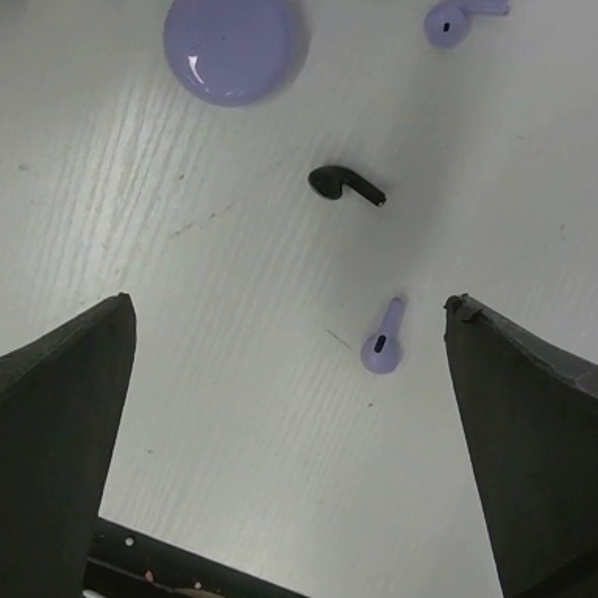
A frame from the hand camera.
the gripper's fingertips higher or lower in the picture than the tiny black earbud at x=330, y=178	Lower.
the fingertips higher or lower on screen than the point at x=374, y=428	Higher.
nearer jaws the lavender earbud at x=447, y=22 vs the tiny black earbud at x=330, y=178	The tiny black earbud.
